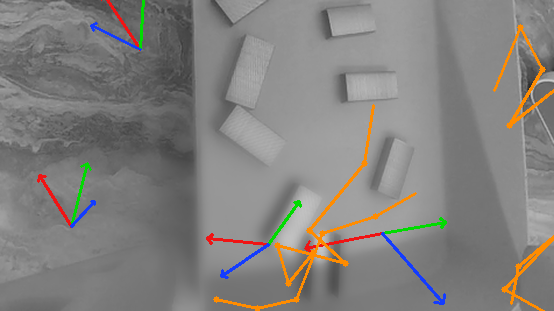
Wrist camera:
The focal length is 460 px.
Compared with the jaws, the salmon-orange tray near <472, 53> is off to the right.
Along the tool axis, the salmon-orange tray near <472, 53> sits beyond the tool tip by 12.9 cm.
